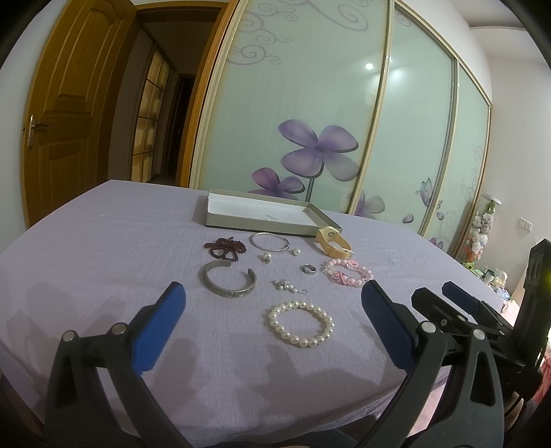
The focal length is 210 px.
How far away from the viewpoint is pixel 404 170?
3.763 ft

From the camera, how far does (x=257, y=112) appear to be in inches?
32.95

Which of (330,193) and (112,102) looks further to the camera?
(112,102)

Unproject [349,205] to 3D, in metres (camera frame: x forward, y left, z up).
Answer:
(1.119, -0.416, 0.106)

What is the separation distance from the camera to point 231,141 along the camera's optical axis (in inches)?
34.22

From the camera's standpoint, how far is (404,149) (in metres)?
1.080

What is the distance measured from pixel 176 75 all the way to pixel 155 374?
4126 mm

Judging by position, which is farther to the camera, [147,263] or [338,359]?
[147,263]

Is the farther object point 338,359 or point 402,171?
point 402,171

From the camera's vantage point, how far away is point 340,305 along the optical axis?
258 millimetres

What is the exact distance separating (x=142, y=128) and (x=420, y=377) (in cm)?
317.9

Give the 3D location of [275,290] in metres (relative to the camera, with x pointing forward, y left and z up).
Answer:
(0.262, -0.001, -0.084)

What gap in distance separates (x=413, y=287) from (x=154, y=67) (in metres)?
3.277

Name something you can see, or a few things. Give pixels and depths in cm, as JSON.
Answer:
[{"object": "tray", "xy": [261, 225], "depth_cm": 41.0}]

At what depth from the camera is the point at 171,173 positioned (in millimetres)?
3608

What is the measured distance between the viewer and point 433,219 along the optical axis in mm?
1357

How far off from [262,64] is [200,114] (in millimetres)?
359

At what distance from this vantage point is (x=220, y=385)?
0.128m
